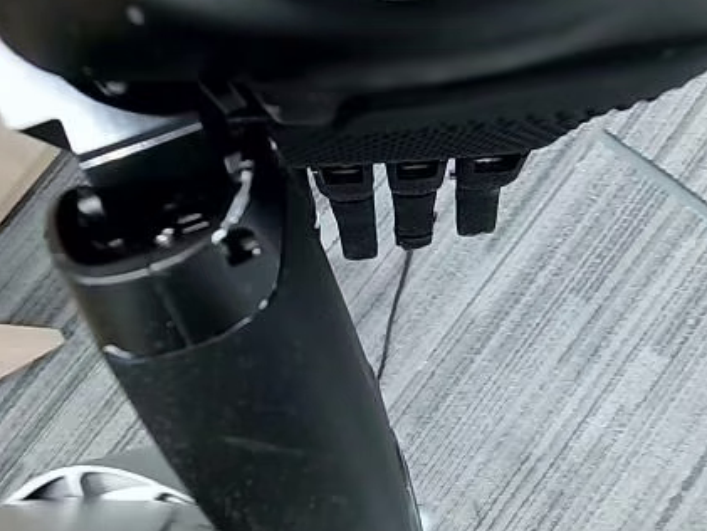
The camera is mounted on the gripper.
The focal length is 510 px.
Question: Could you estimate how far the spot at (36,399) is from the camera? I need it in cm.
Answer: 52.3 cm

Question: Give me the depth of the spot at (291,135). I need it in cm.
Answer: 6.8 cm

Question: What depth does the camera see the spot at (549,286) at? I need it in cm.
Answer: 53.2 cm

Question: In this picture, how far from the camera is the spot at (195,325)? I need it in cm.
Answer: 6.8 cm

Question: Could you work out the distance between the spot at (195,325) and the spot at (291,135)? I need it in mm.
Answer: 28 mm

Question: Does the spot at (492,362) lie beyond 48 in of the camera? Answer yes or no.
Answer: no

